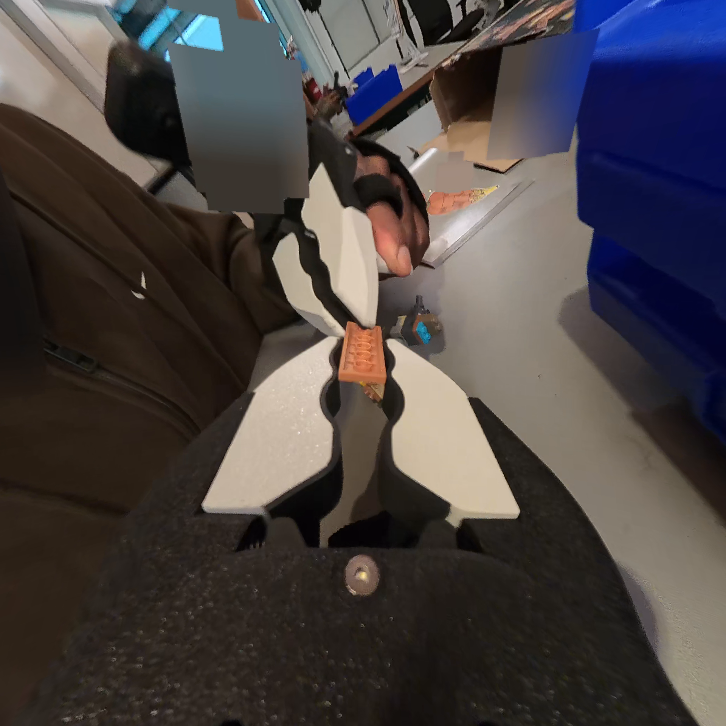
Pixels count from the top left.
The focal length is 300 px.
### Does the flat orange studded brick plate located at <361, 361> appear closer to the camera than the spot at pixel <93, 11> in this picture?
yes

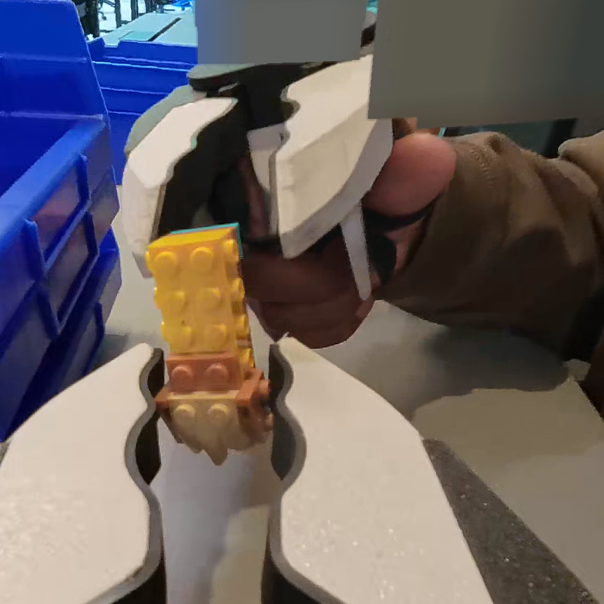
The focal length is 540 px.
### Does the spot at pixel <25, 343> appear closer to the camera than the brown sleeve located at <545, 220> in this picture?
yes

